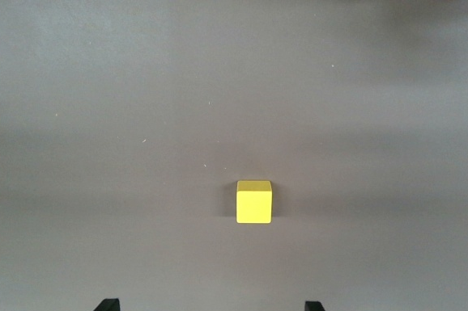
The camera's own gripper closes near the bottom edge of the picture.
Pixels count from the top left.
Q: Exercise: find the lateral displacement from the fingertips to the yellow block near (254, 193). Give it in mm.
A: Right by 39 mm
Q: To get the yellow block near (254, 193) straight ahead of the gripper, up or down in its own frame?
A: Up
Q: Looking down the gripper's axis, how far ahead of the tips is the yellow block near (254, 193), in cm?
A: 27.5 cm
